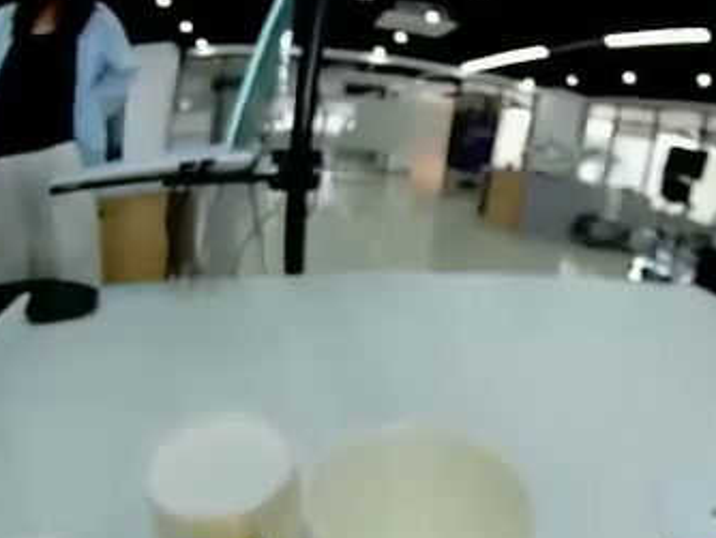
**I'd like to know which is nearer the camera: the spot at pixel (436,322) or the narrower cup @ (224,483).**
In the depth comparison of the spot at pixel (436,322) and the narrower cup @ (224,483), the closer one is the narrower cup @ (224,483).

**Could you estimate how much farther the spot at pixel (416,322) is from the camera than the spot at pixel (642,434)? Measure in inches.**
From the viewpoint, the spot at pixel (416,322) is farther than the spot at pixel (642,434) by approximately 7.3 in.

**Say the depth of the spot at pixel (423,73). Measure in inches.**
In camera coordinates, the spot at pixel (423,73) has a depth of 214.1 in.

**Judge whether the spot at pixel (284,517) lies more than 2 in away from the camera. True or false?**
true

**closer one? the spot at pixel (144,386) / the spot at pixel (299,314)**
Measured from the camera, the closer of the spot at pixel (144,386) and the spot at pixel (299,314) is the spot at pixel (144,386).

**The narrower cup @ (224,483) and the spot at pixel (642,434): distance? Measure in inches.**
The narrower cup @ (224,483) and the spot at pixel (642,434) are 12.0 in apart.

